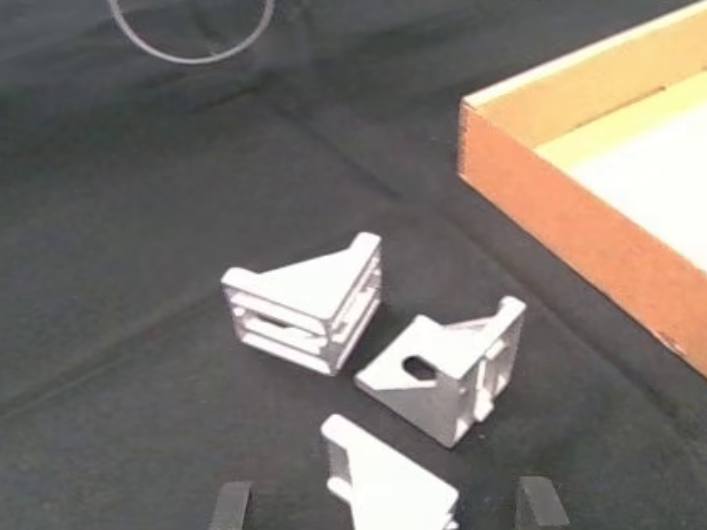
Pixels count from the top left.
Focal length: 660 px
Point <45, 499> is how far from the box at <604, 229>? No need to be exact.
approximately 0.21 m

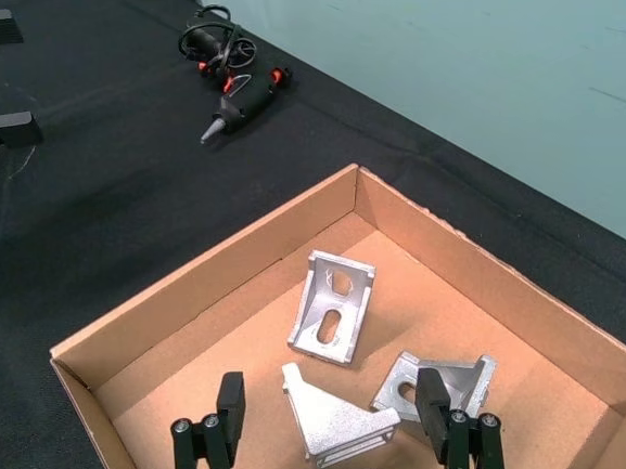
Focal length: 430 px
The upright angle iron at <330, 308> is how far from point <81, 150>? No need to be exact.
approximately 0.25 m

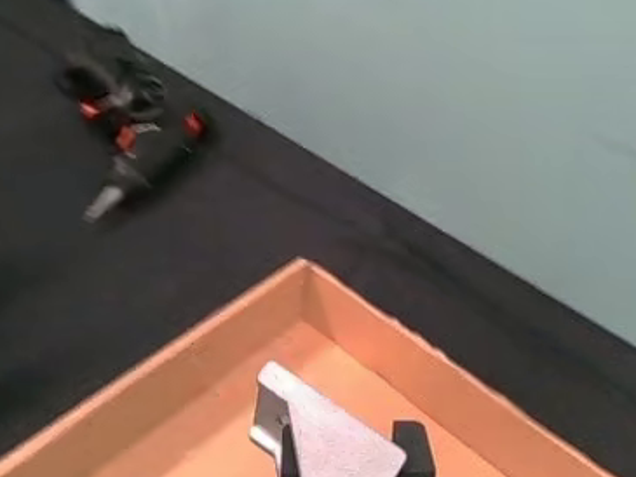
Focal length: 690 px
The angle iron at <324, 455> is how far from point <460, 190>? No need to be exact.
approximately 0.63 m

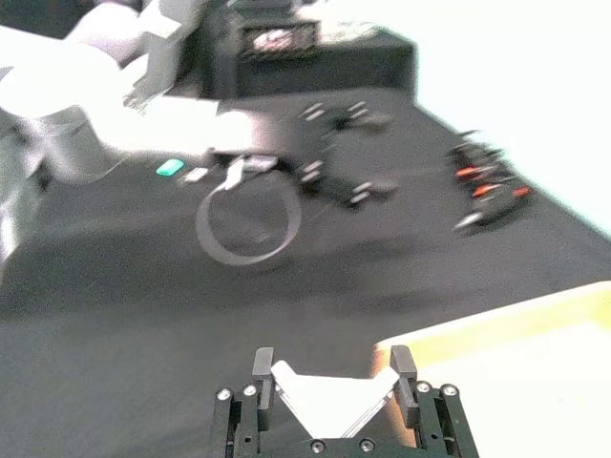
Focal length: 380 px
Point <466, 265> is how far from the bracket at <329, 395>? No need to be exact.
approximately 0.27 m

